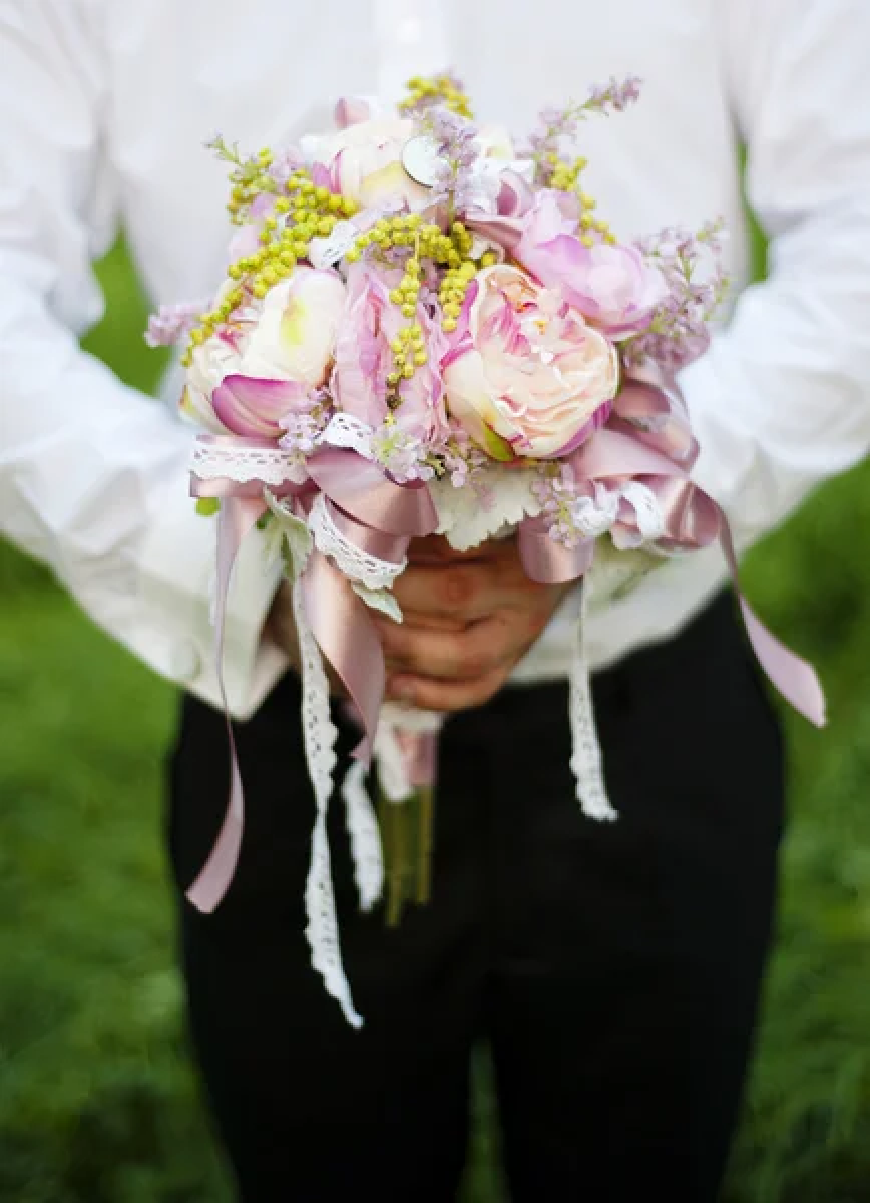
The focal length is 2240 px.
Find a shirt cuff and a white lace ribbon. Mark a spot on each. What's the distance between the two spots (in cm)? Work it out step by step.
Shirt cuff: pixel (191, 610), depth ≈ 133.5 cm
White lace ribbon: pixel (321, 788), depth ≈ 124.1 cm
Offset in the image plane ≈ 12.8 cm
Depth offset = 133.5 - 124.1 = 9.4 cm
Distance = √(offset in the image plane² + depth offset²) = √(12.8² + 9.4²) = 15.9 cm
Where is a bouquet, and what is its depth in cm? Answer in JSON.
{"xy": [438, 420], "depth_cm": 110.4}
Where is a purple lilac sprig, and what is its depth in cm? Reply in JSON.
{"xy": [682, 295], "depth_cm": 116.4}
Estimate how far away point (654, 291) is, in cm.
115.2
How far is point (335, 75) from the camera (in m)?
1.317
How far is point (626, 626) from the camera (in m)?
1.359
